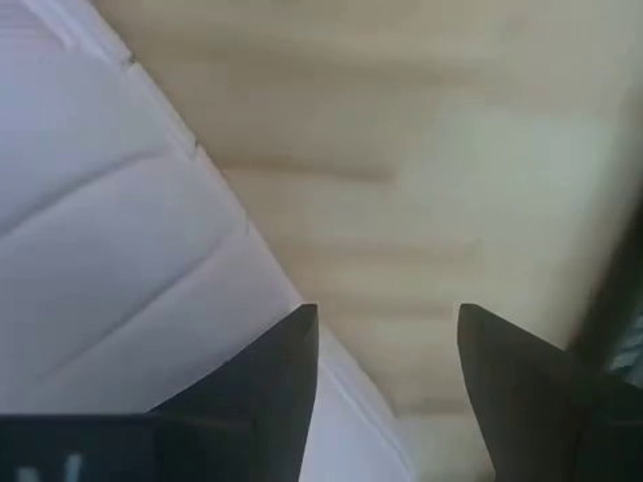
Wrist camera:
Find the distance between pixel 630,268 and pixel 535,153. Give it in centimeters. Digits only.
6.8
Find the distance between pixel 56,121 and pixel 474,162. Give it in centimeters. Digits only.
11.5
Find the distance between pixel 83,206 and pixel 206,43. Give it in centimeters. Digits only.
5.6
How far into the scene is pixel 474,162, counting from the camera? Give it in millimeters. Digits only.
132
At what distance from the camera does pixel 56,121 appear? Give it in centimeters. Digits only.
11.3
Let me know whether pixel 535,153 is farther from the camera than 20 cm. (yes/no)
no
